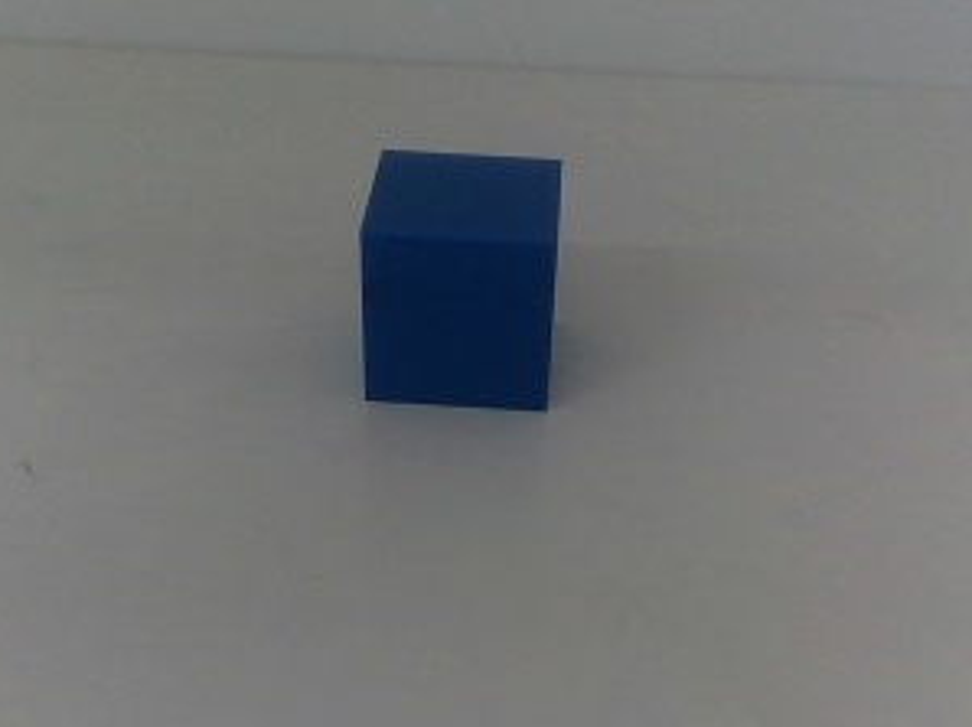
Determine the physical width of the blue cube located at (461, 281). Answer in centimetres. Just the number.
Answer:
5.0
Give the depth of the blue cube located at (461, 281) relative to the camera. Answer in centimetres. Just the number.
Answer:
38.5
